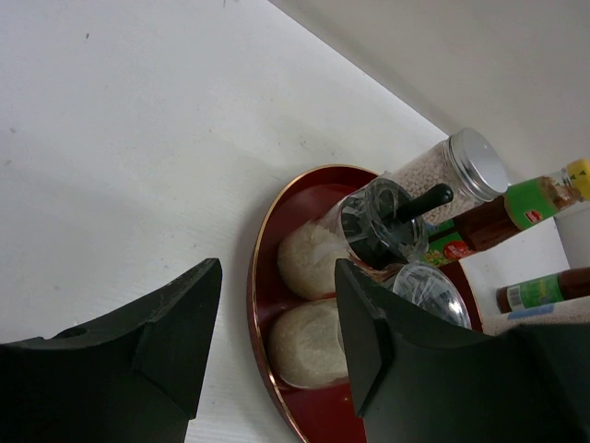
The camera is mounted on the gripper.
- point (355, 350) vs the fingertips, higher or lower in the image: Lower.
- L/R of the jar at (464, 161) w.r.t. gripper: Right.
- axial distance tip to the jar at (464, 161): 4.5 inches.
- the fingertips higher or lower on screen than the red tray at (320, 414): Higher.
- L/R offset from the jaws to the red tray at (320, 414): 1.2 inches right.
